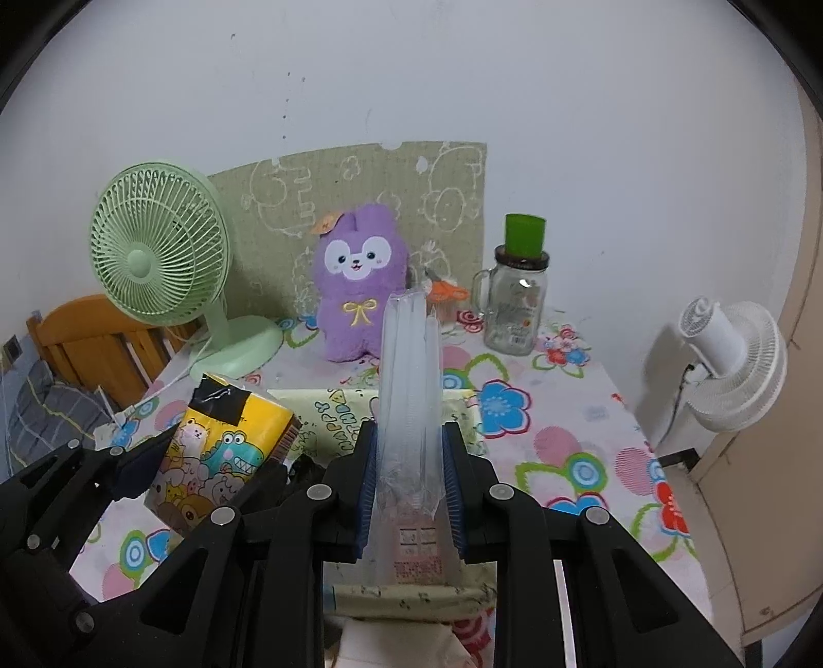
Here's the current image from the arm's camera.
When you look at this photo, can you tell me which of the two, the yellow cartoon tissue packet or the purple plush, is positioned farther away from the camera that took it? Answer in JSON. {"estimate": "purple plush"}
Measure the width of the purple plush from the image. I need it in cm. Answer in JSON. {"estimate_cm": 12.3}
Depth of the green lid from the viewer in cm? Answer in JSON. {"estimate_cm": 34.2}
